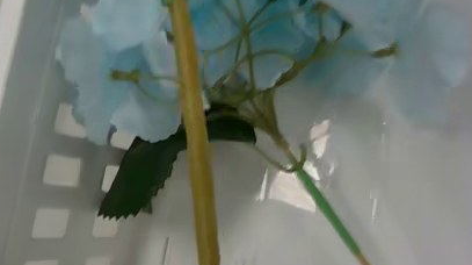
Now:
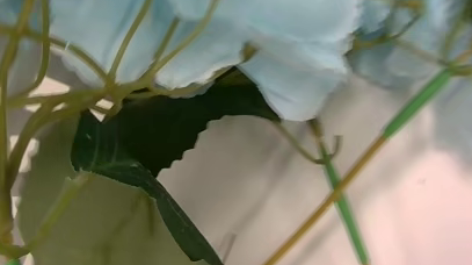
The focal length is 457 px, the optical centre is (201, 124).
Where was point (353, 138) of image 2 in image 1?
[317, 146]
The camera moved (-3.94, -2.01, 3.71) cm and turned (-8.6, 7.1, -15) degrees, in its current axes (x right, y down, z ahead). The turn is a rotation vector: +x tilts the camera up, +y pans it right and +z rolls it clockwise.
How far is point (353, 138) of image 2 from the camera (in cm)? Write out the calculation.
In image 1: (317, 146)
Lens distortion: small
Without the rotation = (317, 146) rotated by (8.6, -7.1, 15) degrees = (258, 100)
Parallax in x = 258 - 353 = -95 px
Pixels from centre = 258 - 201 = 57 px
Depth = (focal length * move right - pixels from centre * move ahead) / parallax = (457 * (-3.94) - 57 * 3.71) / (-95) = (-1800.58 - 211.47) / (-95) = -2012.05 / (-95) = 21.2 cm
